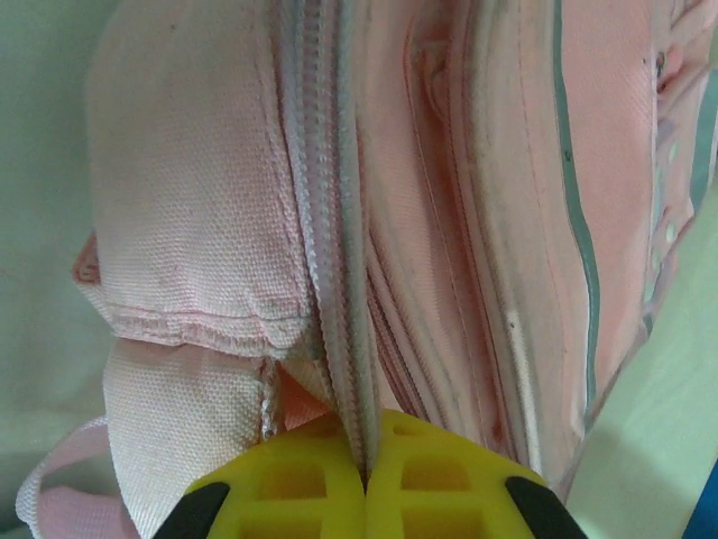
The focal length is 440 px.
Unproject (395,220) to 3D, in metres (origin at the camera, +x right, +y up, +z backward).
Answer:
(0.008, 0.010, -0.094)

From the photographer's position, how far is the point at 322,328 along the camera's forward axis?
7.1 centimetres

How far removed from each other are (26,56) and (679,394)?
0.722m

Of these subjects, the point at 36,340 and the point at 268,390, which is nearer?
the point at 268,390

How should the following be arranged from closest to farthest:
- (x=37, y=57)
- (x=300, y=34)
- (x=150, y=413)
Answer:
(x=300, y=34)
(x=150, y=413)
(x=37, y=57)

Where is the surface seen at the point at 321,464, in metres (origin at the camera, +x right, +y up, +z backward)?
(-0.006, -0.031, -0.069)

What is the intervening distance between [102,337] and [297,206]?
11.0 cm

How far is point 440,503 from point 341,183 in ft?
0.153

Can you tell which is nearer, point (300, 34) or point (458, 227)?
point (300, 34)

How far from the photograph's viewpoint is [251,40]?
0.226 ft

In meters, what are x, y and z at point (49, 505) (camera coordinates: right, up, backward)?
(-0.101, -0.077, -0.142)

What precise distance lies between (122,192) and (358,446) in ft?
0.207

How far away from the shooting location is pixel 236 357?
7.9 cm

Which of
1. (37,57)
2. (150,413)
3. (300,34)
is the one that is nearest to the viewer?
(300,34)

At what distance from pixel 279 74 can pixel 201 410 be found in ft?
0.194

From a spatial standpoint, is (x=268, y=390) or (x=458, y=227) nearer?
(x=268, y=390)

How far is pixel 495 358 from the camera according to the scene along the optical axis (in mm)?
125

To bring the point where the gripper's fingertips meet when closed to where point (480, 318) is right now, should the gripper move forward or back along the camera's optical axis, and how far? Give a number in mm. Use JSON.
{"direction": "forward", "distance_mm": 26}

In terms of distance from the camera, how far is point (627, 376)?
61.9cm

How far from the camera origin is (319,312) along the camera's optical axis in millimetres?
72

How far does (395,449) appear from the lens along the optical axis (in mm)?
72

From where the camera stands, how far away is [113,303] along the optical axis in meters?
0.088

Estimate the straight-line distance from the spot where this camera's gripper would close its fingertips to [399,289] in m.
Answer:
0.031

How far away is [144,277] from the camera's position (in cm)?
8.4

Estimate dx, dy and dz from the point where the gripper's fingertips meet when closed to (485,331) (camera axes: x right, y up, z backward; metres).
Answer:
(0.033, 0.018, -0.028)

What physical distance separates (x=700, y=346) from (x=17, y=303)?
2.348ft

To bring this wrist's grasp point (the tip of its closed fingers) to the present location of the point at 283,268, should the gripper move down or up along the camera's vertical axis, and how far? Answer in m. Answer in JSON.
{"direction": "up", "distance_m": 0.035}
